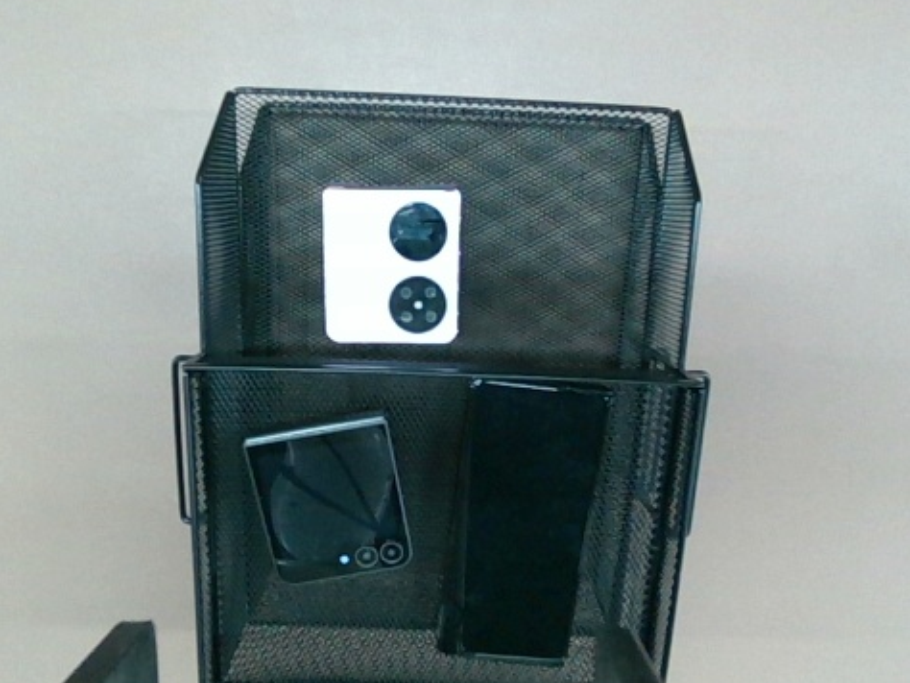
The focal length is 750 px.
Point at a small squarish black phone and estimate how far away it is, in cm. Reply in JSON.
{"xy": [327, 497], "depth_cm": 37.7}
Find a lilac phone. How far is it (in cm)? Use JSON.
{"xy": [392, 265], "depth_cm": 40.6}
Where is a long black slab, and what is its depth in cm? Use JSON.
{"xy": [526, 518], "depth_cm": 39.6}
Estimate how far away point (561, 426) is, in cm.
38.0
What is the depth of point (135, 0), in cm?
45.1
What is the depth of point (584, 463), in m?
0.39
